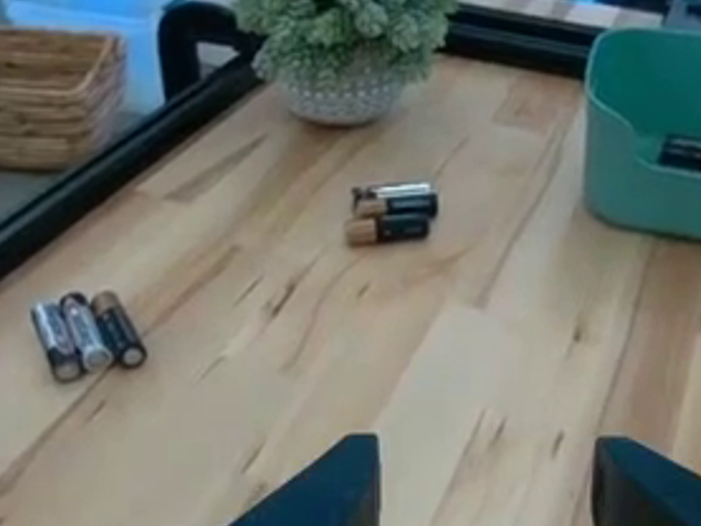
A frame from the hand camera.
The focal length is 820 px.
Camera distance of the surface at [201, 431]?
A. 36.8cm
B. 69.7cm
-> A. 36.8cm
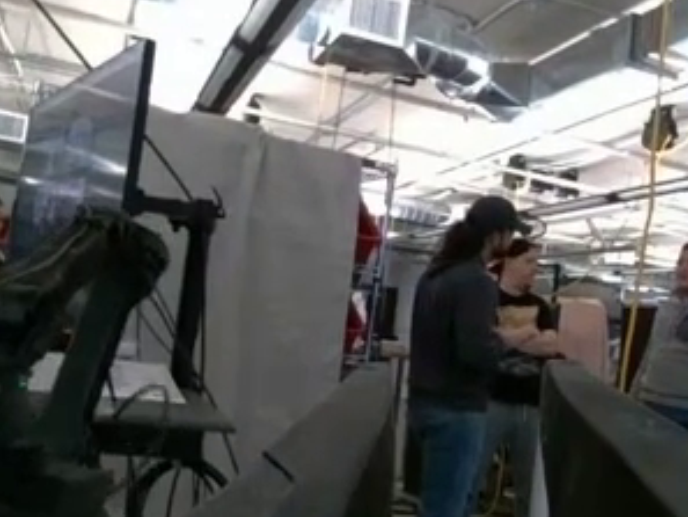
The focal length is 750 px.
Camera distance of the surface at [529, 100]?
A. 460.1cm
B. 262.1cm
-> A. 460.1cm
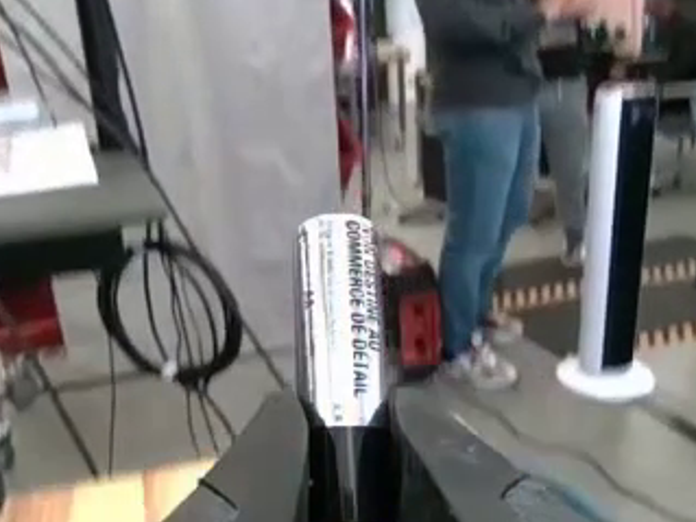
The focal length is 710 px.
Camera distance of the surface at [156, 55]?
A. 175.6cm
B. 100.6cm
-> A. 175.6cm
